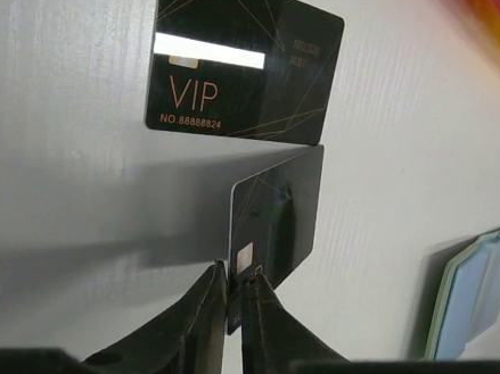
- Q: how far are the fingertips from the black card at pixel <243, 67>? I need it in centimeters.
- 7.9 cm
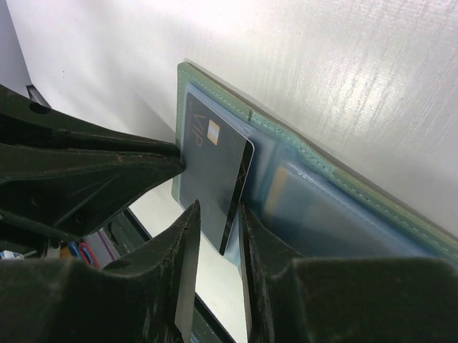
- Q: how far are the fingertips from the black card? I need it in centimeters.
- 3.0 cm
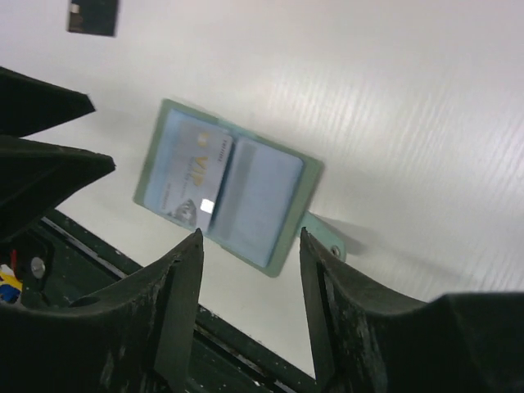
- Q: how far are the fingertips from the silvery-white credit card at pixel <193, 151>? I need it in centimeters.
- 16.1 cm
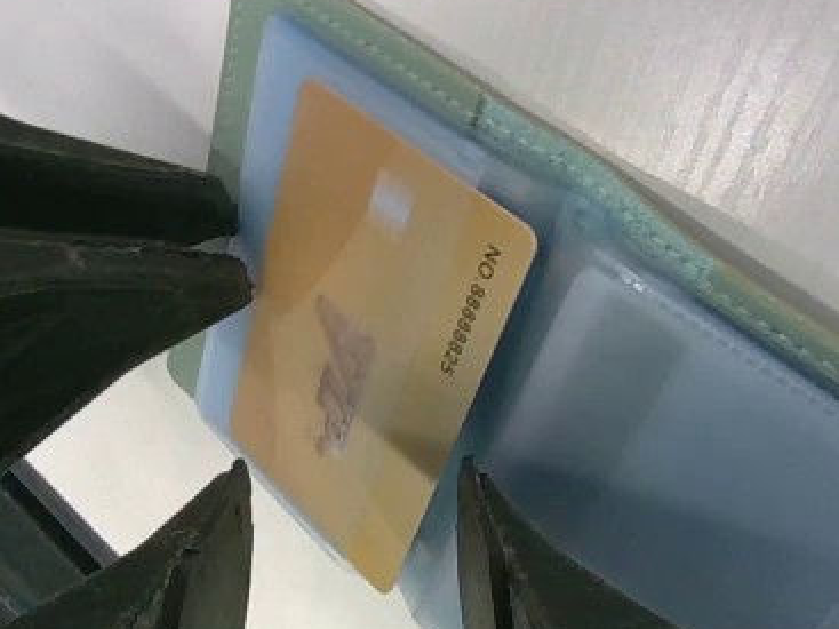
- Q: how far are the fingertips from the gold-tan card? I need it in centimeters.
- 3.8 cm
